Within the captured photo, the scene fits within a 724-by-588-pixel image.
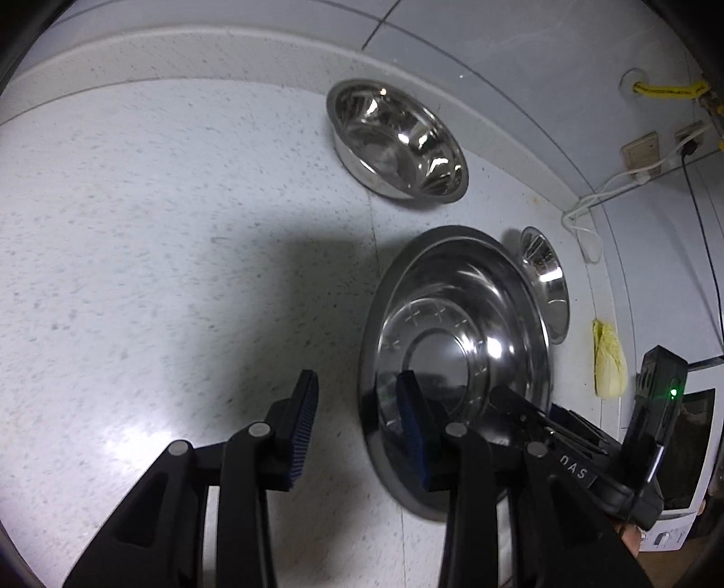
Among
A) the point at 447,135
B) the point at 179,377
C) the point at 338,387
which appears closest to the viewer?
the point at 179,377

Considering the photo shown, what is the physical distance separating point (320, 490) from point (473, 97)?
352 mm

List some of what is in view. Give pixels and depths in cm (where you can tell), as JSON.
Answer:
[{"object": "large steel basin", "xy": [457, 344]}, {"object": "yellow cloth", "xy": [609, 360]}, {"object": "small steel bowl", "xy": [398, 140], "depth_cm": 21.2}]

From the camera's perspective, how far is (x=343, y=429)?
0.150 metres

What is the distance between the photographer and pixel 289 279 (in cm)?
15.7

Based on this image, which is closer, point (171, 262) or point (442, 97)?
point (171, 262)

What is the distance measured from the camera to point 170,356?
4.63 inches

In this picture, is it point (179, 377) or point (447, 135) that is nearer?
point (179, 377)

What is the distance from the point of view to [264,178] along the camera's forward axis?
163mm

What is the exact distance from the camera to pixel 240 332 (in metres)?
0.139

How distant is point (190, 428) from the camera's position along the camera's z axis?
113 millimetres

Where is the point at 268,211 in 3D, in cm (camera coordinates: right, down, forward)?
(-5.9, -5.7, 16.0)

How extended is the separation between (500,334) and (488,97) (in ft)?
0.771

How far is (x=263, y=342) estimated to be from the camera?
14.3 cm

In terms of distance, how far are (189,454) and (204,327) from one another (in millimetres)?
83

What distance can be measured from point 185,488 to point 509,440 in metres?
0.197

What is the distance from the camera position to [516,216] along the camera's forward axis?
311 millimetres

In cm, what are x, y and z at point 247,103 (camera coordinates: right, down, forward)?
(-9.0, -15.7, 16.1)
